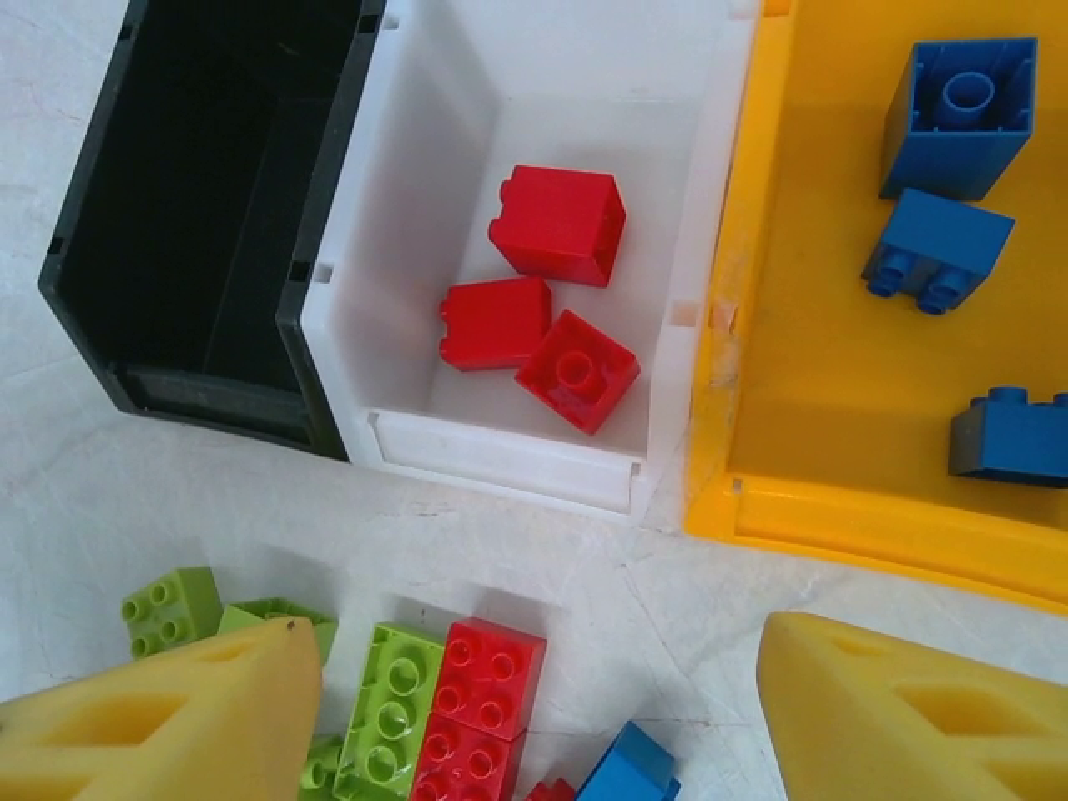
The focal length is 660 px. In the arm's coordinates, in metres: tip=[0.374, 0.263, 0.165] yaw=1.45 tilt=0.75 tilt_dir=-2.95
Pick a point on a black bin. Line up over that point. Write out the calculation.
Black bin: pixel (209, 217)
Going straight down, the gripper lands at: (652, 600)
Offset right in the picture ≈ -0.189 m
Offset up in the picture ≈ 0.170 m
Picture right, in the arm's axes = (cos(yaw), sin(yaw)) = (cos(1.45), sin(1.45)) = (0.121, 0.993)
Picture up, in the arm's axes = (-sin(yaw), cos(yaw)) = (-0.993, 0.121)
Move = offset right × picture right + offset up × picture up = -0.189 × (0.121, 0.993) + 0.170 × (-0.993, 0.121) = (-0.192, -0.167) m
Target = tip + move = (0.374, 0.263) + (-0.192, -0.167) = (0.182, 0.096) m
Distance to move = √((-0.192)² + (-0.167)²) = 0.254 m
Lined up to begin with (within 0.02 m)? 0.254 ≥ 0.02, so no
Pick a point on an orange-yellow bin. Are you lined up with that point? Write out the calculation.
Orange-yellow bin: pixel (833, 384)
Going straight down, the gripper lands at: (652, 600)
Offset right in the picture ≈ 0.067 m
Offset up in the picture ≈ 0.072 m
Picture right, in the arm's axes = (cos(yaw), sin(yaw)) = (cos(1.45), sin(1.45)) = (0.121, 0.993)
Picture up, in the arm's axes = (-sin(yaw), cos(yaw)) = (-0.993, 0.121)
Move = offset right × picture right + offset up × picture up = 0.067 × (0.121, 0.993) + 0.072 × (-0.993, 0.121) = (-0.063, 0.075) m
Target = tip + move = (0.374, 0.263) + (-0.063, 0.075) = (0.311, 0.338) m
Distance to move = √((-0.063)² + 0.075²) = 0.098 m
Lined up (within 0.02 m)? 0.098 ≥ 0.02, so no
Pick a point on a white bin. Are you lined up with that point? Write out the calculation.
White bin: pixel (503, 453)
Going straight down, the gripper lands at: (652, 600)
Offset right in the picture ≈ -0.041 m
Offset up in the picture ≈ 0.048 m
Picture right, in the arm's axes = (cos(yaw), sin(yaw)) = (cos(1.45), sin(1.45)) = (0.121, 0.993)
Picture up, in the arm's axes = (-sin(yaw), cos(yaw)) = (-0.993, 0.121)
Move = offset right × picture right + offset up × picture up = -0.041 × (0.121, 0.993) + 0.048 × (-0.993, 0.121) = (-0.053, -0.035) m
Target = tip + move = (0.374, 0.263) + (-0.053, -0.035) = (0.321, 0.228) m
Distance to move = √((-0.053)² + (-0.035)²) = 0.064 m
Lined up (within 0.02 m)? 0.064 ≥ 0.02, so no
